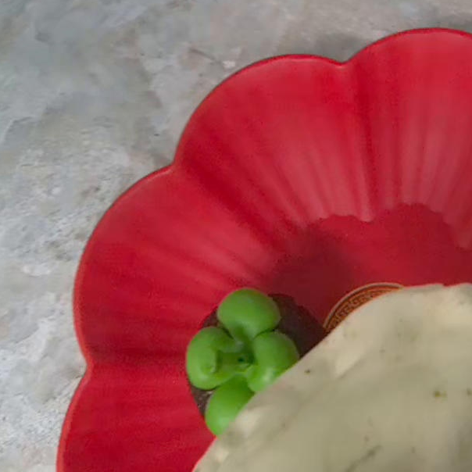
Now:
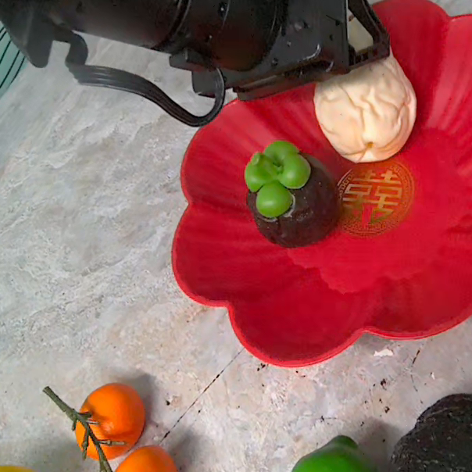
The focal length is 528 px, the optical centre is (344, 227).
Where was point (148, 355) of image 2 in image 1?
out of view
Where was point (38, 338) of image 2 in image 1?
out of view
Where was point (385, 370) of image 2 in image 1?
out of view
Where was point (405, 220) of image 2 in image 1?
hidden
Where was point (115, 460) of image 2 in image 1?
out of view
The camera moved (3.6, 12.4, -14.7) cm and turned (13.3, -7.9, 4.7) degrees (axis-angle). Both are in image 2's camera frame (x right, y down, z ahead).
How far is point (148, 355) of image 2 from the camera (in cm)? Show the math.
Same point in image 1: out of view, so can't triangulate
Depth ≈ 36.9 cm
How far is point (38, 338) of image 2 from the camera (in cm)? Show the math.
Same point in image 1: out of view, so can't triangulate
Depth ≈ 41.6 cm
